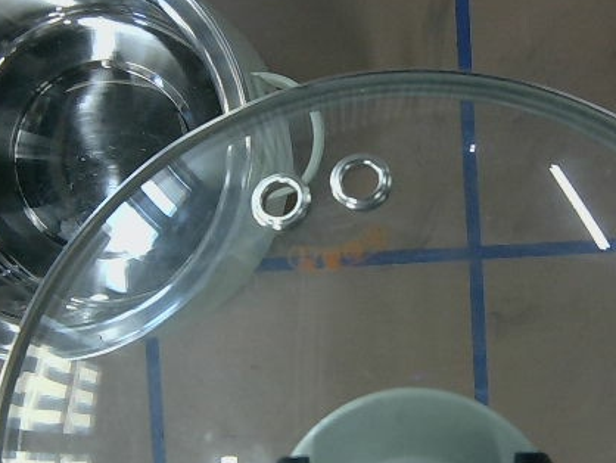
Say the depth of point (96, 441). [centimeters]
Roughly 22.8 cm from the viewpoint.
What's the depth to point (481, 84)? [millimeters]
It's roughly 207 mm from the lens.
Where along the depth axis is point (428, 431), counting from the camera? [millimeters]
Around 155 mm.
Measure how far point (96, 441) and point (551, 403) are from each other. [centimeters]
That's roughly 33.3 cm.
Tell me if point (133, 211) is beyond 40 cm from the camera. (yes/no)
no
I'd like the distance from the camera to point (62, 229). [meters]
Its depth is about 0.484 m.
